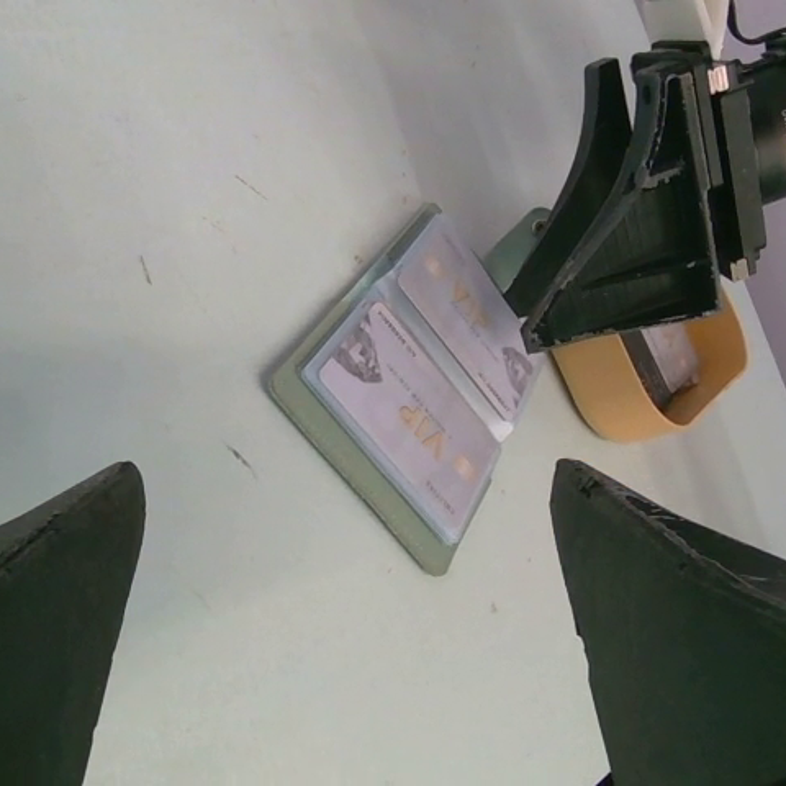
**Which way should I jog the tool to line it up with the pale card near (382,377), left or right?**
For the pale card near (382,377), it's right.

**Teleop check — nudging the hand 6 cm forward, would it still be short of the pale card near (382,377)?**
Yes.

